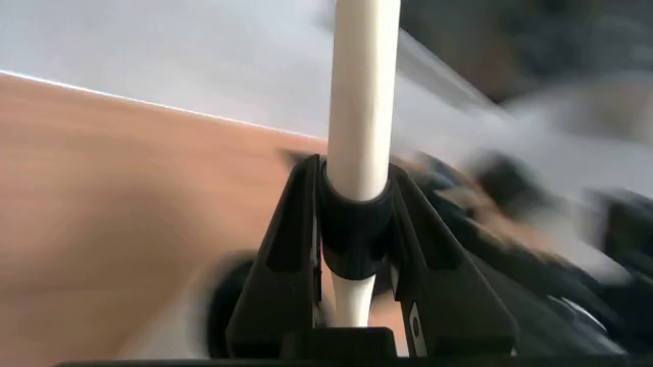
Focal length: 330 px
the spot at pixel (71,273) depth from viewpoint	0.380 m
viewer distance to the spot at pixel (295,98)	0.850 m
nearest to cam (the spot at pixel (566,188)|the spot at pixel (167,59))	the spot at pixel (167,59)
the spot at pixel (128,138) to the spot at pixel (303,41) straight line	0.394 m
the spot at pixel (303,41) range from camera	0.705 m
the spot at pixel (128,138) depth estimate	0.554 m
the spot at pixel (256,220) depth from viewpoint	0.649 m
